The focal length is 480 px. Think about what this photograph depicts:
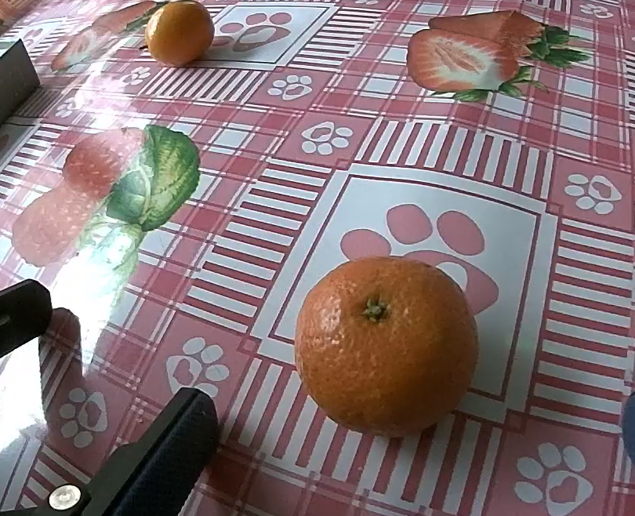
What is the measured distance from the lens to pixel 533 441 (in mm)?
99

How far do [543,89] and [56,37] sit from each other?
346mm

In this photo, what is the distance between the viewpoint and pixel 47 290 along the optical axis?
0.15 metres

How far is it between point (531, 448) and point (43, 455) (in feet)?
0.45

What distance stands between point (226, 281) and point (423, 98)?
102mm

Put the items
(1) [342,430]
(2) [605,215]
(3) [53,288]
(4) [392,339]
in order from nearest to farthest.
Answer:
(4) [392,339]
(1) [342,430]
(2) [605,215]
(3) [53,288]

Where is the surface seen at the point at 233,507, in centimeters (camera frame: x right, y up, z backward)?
(-2.3, -5.9, -10.4)

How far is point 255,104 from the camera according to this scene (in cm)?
19.4

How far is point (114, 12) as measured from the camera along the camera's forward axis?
0.30 m

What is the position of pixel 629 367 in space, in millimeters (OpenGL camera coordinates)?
(79, -29, -103)

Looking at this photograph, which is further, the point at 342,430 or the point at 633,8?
the point at 633,8

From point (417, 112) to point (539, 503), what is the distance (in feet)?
0.45

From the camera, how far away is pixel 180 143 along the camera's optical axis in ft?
0.61

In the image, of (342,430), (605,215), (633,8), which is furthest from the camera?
(633,8)

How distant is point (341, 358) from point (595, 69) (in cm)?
17.7

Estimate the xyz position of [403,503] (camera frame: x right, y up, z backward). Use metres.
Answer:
(0.017, -0.055, -0.097)

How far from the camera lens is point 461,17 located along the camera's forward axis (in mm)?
213

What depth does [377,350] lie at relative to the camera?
0.290 ft

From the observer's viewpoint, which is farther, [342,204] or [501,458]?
[342,204]

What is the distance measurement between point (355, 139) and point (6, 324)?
5.25 inches

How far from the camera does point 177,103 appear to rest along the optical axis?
0.21 meters

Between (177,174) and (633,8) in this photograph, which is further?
(633,8)

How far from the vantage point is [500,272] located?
0.13 metres
